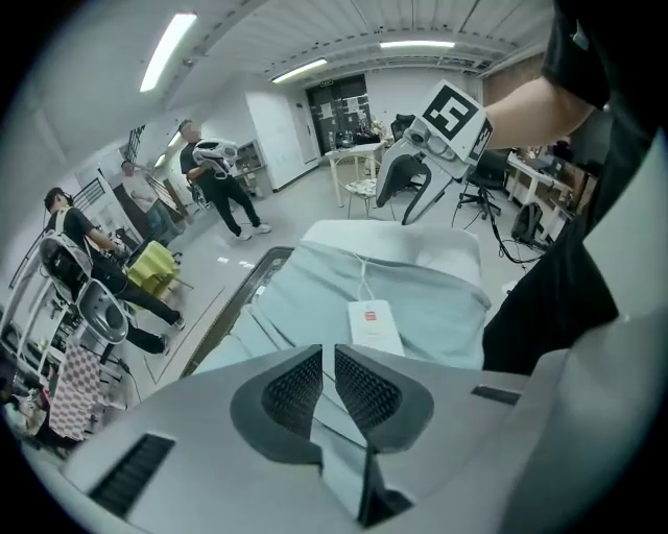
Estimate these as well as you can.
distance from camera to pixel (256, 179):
304.1 centimeters.
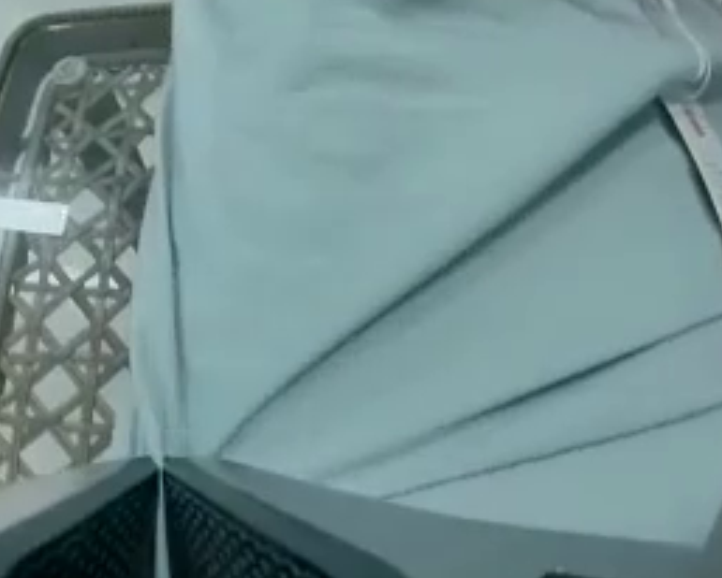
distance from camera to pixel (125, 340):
22.8 centimeters.
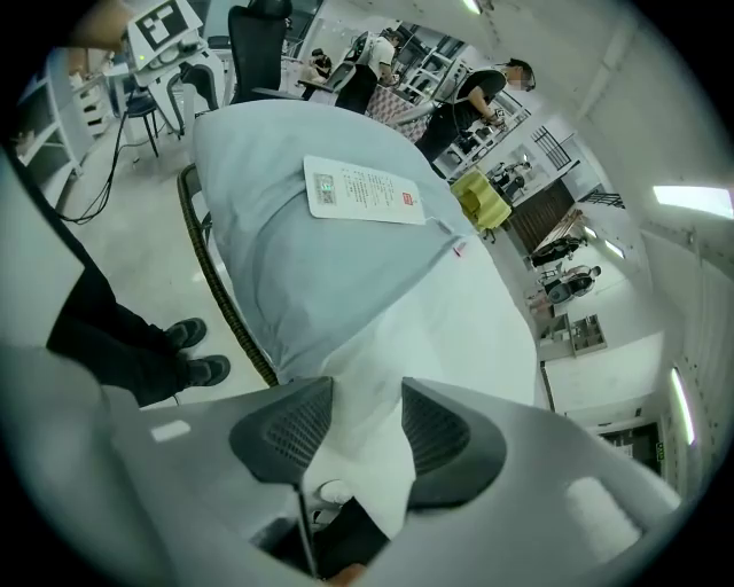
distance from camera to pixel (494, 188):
139.1 centimeters.
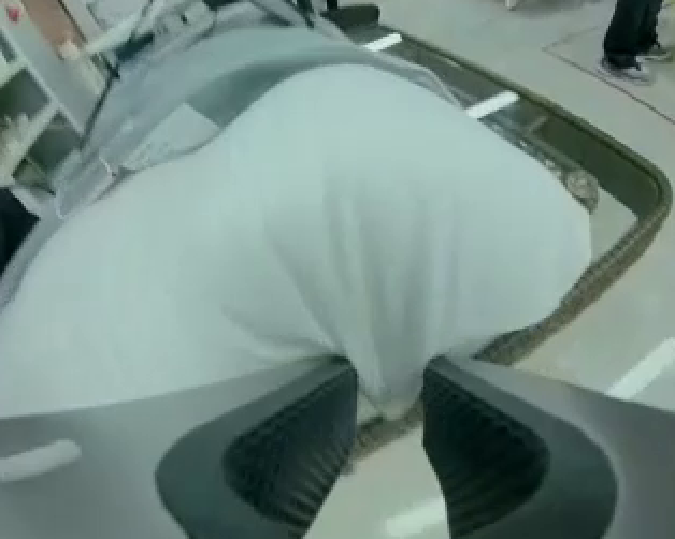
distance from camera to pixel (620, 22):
80.7 centimeters.
